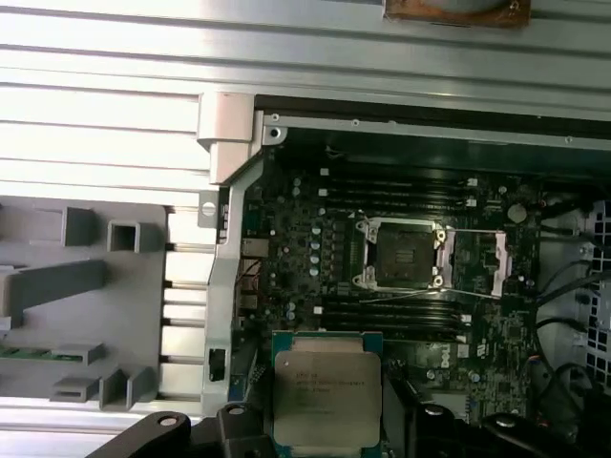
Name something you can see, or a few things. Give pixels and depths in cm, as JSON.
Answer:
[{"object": "socket", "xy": [401, 253], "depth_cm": 38.5}]

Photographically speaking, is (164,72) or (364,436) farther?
(164,72)

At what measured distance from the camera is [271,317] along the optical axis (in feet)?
1.258

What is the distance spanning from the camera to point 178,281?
40.1 centimetres

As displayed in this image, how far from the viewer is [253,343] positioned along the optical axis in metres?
0.376

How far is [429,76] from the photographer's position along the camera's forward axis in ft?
1.327

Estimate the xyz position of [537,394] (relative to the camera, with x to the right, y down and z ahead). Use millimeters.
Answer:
(244, 168, 391)

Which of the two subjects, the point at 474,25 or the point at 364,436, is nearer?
the point at 364,436

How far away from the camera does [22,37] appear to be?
396mm

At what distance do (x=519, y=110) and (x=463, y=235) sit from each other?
15.3cm

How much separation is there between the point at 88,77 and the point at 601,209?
55.1cm

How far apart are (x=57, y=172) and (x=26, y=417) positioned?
26.1 centimetres

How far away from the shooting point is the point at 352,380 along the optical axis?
0.151 meters

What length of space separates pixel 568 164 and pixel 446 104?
0.141 metres

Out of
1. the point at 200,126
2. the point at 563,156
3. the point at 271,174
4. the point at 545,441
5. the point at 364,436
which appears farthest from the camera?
the point at 271,174

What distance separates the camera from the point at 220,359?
0.763 ft

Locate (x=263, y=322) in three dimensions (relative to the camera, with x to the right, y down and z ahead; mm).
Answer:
(-41, 89, 384)

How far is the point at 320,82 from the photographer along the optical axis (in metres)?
0.403
